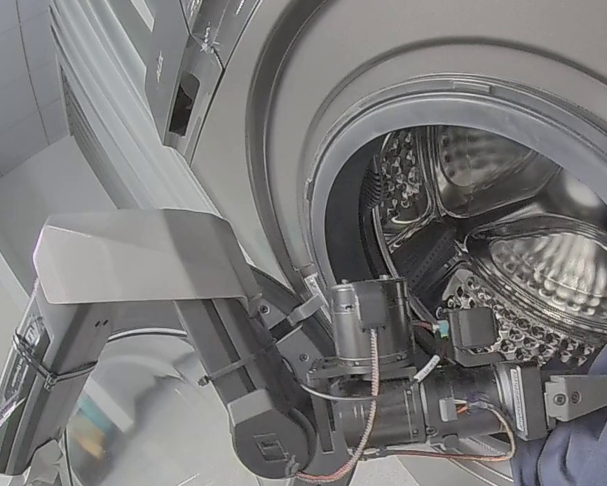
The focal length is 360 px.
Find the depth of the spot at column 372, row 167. roughly 31.4 cm
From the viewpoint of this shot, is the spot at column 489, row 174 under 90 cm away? yes
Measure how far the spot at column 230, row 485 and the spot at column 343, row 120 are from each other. roughly 43.2 cm
